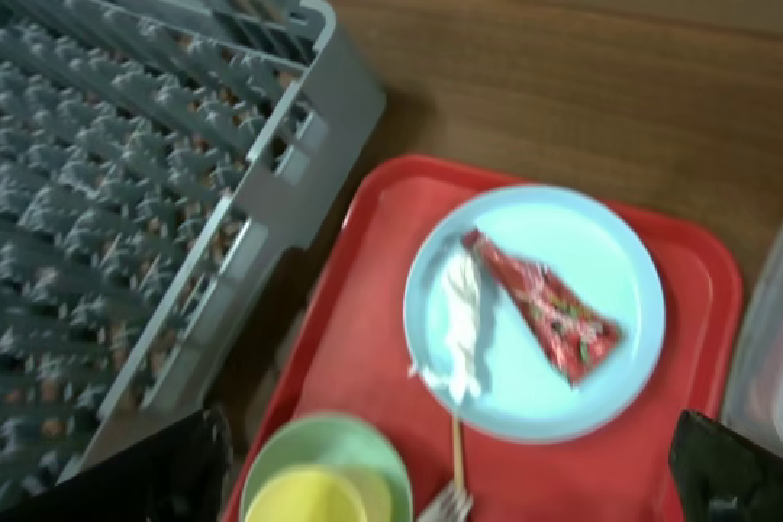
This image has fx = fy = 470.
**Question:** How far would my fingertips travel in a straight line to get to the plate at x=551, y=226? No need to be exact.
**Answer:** Roughly 29cm.

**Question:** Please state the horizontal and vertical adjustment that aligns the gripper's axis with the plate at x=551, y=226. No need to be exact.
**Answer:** Right: 8cm / down: 6cm.

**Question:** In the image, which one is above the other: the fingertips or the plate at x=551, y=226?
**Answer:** The plate at x=551, y=226.

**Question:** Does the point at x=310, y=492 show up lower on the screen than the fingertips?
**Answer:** Yes.

